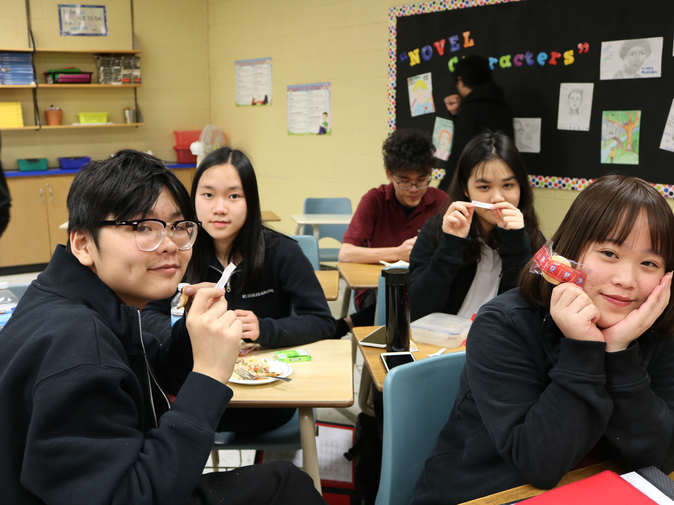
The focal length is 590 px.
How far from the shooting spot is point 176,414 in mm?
962

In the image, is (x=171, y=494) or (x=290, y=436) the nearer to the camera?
(x=171, y=494)

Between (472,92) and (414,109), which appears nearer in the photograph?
(472,92)

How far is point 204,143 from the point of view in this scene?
6439mm

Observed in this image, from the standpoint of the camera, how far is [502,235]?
210 cm

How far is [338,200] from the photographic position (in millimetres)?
4527

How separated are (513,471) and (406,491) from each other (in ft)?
1.06

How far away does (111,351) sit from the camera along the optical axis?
0.93 m

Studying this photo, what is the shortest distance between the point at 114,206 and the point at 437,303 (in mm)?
1399

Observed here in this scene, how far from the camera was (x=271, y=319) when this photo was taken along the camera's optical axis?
6.04ft

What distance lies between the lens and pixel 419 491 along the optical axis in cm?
129

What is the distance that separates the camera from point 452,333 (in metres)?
1.89

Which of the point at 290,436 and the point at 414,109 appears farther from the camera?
the point at 414,109

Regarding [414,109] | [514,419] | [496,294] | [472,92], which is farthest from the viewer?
[414,109]

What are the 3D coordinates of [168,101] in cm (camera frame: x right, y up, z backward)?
(-197, 176, -681)

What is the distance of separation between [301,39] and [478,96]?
2.42m

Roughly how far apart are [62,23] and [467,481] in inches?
253

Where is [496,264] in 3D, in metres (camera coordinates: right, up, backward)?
(0.60, -0.04, -2.20)

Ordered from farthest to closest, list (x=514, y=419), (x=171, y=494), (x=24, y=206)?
1. (x=24, y=206)
2. (x=514, y=419)
3. (x=171, y=494)

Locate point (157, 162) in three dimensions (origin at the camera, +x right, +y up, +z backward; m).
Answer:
(-0.34, 0.17, -1.11)

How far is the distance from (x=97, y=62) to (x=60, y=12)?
57 cm

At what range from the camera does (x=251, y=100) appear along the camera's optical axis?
21.1 feet

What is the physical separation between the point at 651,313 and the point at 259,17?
5869 millimetres
